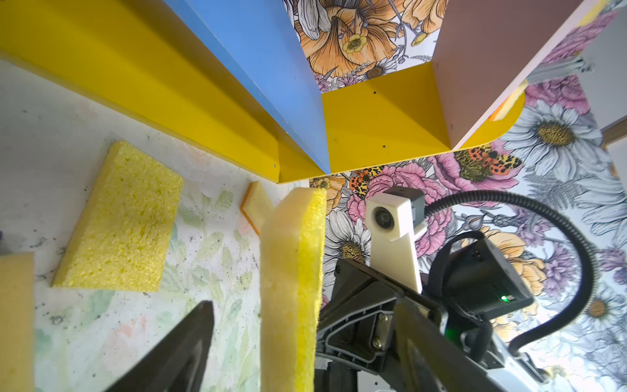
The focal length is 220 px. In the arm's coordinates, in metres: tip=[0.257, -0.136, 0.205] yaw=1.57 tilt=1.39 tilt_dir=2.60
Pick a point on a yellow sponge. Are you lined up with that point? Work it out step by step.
Yellow sponge: at (114, 257)
Going straight down, the gripper lands at: (30, 322)
Error right in the image ≈ 0.026 m
Error up in the image ≈ 0.046 m
Image right, in the arm's axes = (cos(yaw), sin(yaw)) = (cos(1.57), sin(1.57)) = (0.001, 1.000)
Image up, in the arm's axes = (-sin(yaw), cos(yaw)) = (-1.000, 0.001)
Move = error right × image right + error up × image up = 0.026 × (0.001, 1.000) + 0.046 × (-1.000, 0.001) = (-0.046, 0.026) m
Goal = tip + move = (0.257, -0.136) + (-0.046, 0.026) = (0.211, -0.110) m
Distance to move = √((-0.046)² + 0.026²) = 0.053 m
Lined up (within 0.02 m)? 0.053 ≥ 0.02, so no
